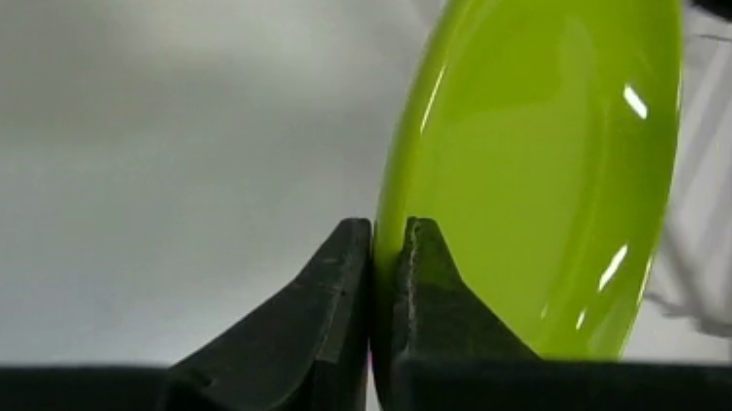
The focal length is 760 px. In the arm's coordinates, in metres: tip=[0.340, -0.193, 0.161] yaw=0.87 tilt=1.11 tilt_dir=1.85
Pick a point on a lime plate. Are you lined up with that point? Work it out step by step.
Lime plate: at (536, 133)
Spot straight below the gripper: (55, 191)
Gap right in the image: about 0.059 m
Gap up in the image: about 0.020 m
Image right, in the arm's axes = (cos(yaw), sin(yaw)) = (cos(0.87), sin(0.87)) = (0.645, 0.764)
Image up, in the arm's axes = (-sin(yaw), cos(yaw)) = (-0.764, 0.645)
Move = gap right * image right + gap up * image up = 0.059 * (0.645, 0.764) + 0.020 * (-0.764, 0.645) = (0.023, 0.058) m
Target = tip + move = (0.340, -0.193) + (0.023, 0.058) = (0.363, -0.135) m
Distance to move = sqrt(0.023^2 + 0.058^2) = 0.062 m
Lined up (within 0.02 m)? 0.062 >= 0.02, so no
